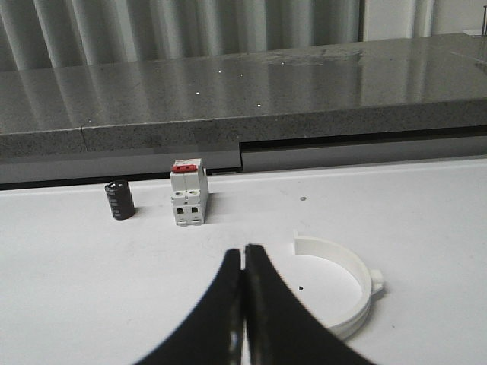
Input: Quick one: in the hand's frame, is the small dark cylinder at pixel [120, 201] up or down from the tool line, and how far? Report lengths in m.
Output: down: 0.134m
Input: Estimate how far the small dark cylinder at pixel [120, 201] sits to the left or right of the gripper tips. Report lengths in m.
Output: left: 0.162m
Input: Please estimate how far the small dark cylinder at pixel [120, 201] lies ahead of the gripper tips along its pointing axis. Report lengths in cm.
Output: 34.4cm
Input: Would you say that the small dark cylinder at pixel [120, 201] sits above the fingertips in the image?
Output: yes
